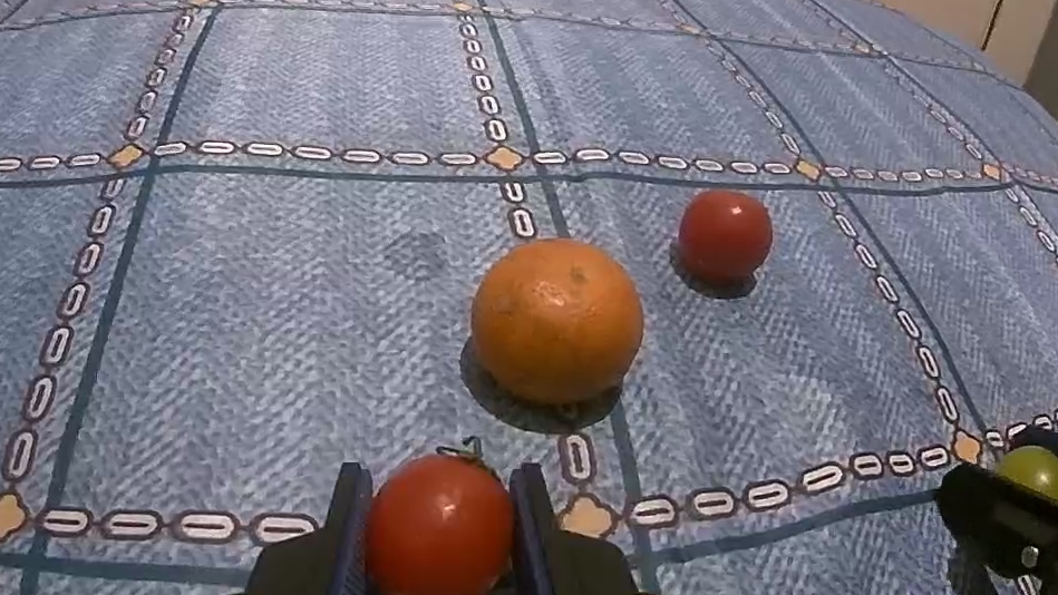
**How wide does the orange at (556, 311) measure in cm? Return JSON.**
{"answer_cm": 3.8}

